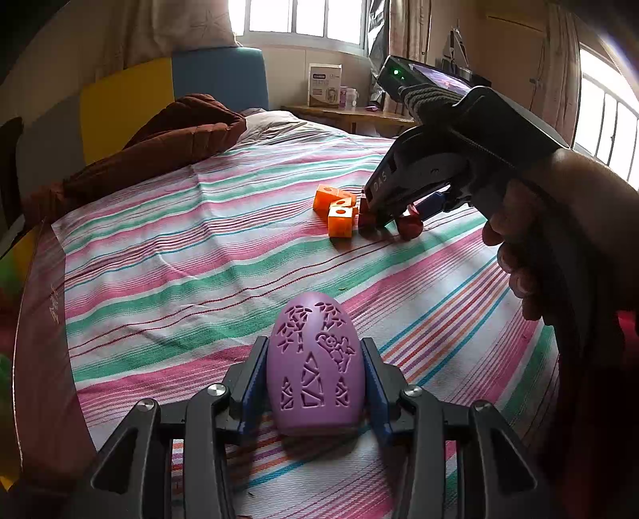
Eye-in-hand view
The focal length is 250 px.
the camera and pixel (427, 179) less than 9 inches apart? (Y/N)
Answer: Y
Next, the distance between pixel (226, 158) and pixel (262, 146). Answer in inches.
Answer: ~4 inches
What distance separates pixel (372, 482) from the camera, in inches?
Answer: ~3 inches
Please identify which of pixel (269, 474) and pixel (165, 382) is nearest the camera.
Answer: Pixel (269, 474)
Tell me how far into the scene pixel (262, 146) sits, measured from the camera. Answer in inches.
Answer: ~17 inches
